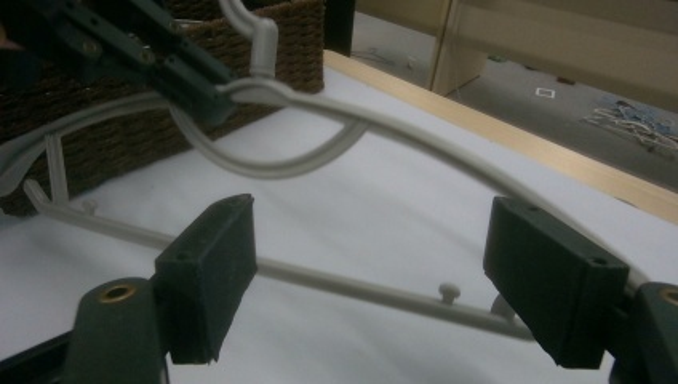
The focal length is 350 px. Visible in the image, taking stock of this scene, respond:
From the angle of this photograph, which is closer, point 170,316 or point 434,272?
point 170,316

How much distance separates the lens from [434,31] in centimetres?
165.8

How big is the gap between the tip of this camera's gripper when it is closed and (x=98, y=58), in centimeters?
13.8

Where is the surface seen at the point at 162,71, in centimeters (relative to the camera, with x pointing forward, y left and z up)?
(17.4, 8.8, 6.1)

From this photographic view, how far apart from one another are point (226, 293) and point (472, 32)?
1.778 meters

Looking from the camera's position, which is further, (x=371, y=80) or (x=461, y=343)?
(x=371, y=80)

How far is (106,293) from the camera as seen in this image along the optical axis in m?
0.065

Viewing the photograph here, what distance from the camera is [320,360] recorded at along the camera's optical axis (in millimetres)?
222

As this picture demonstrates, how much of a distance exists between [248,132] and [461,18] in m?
1.514

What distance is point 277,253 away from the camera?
0.928 ft

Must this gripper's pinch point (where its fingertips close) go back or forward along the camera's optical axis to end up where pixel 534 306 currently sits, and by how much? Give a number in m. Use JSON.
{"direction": "back", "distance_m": 0.029}

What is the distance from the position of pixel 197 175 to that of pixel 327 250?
0.529 ft

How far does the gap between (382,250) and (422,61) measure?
86.95 inches

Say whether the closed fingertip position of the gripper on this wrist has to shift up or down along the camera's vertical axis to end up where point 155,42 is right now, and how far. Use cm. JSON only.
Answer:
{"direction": "up", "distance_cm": 8.9}

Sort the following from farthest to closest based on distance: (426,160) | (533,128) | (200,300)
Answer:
(533,128)
(426,160)
(200,300)

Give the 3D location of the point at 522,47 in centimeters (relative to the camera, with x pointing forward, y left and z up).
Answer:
(144.1, -76.7, 60.5)

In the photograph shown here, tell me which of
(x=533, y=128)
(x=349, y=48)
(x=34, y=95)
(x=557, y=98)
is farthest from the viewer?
(x=557, y=98)

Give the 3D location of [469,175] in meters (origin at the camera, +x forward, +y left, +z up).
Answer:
(0.366, -0.138, 0.018)

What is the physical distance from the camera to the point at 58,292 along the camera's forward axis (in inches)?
9.88

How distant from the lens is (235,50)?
1.207 ft

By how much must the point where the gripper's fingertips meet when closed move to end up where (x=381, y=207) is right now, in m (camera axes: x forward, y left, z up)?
(0.214, -0.032, -0.008)

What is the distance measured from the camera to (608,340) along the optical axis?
7.1 cm

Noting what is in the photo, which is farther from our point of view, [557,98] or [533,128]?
[557,98]

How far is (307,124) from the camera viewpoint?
1.412 ft

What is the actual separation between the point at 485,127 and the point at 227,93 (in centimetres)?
38.7

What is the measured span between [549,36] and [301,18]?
134.6cm

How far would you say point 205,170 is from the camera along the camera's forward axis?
14.06 inches
